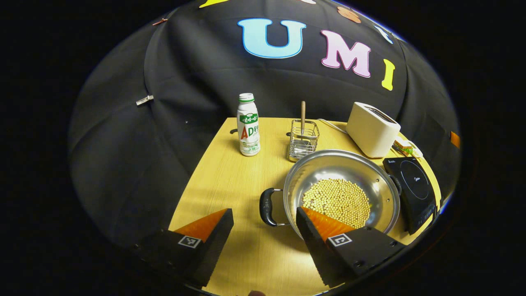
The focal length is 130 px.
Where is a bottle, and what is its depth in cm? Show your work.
Location: (248, 124)
Edge pixels: (237, 125), (258, 124)
Size in the image = sqrt((258 - 237)^2 + (125 - 124)^2) = 21 px
Real size: about 5.5 cm
Depth = focal length * real size / size in the image = 130 * 5.5 / 21 = 34.0 cm
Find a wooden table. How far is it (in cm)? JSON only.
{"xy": [230, 172], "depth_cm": 34.0}
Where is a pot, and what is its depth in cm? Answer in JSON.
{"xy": [342, 192], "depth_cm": 26.7}
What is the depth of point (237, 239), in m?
0.195
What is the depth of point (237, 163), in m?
0.373
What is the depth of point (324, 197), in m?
0.261
